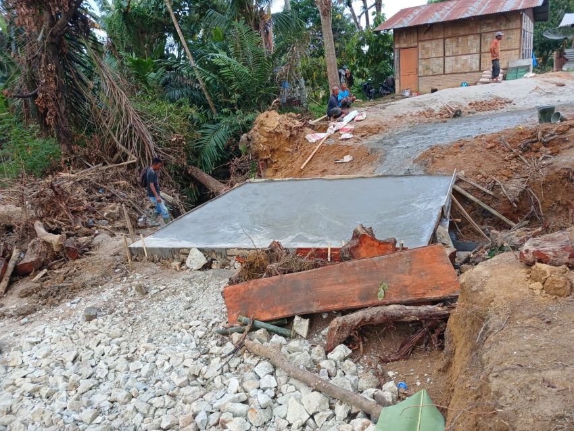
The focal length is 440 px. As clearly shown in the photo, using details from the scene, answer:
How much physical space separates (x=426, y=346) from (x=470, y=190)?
4.49m

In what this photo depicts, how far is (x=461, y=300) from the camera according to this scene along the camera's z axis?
3071 millimetres

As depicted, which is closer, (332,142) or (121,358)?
(121,358)

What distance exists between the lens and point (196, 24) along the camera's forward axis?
50.4ft

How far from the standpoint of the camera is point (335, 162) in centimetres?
952

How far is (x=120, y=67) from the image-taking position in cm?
1245

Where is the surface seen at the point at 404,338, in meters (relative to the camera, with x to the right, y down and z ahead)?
(0.93, 0.97, 3.49)

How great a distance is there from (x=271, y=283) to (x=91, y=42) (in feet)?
27.6

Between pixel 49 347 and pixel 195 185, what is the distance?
27.2 feet

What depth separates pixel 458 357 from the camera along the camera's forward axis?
9.07 feet

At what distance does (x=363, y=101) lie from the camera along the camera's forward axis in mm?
15878

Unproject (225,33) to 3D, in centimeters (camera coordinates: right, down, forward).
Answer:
(-190, -561, 1361)

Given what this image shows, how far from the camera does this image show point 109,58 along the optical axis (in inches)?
504

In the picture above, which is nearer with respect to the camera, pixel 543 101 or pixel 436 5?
pixel 543 101

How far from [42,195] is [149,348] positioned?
197 inches

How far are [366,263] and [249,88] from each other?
9.69m

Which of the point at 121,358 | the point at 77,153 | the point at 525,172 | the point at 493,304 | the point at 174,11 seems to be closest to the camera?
the point at 493,304

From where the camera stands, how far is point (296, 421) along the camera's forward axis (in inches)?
115

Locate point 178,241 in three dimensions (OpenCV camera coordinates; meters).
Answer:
(-1.47, 0.36, 5.99)

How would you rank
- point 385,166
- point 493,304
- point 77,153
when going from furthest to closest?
point 77,153
point 385,166
point 493,304

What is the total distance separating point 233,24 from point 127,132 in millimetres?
4475

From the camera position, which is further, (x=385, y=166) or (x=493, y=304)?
(x=385, y=166)

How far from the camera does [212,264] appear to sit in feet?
18.3
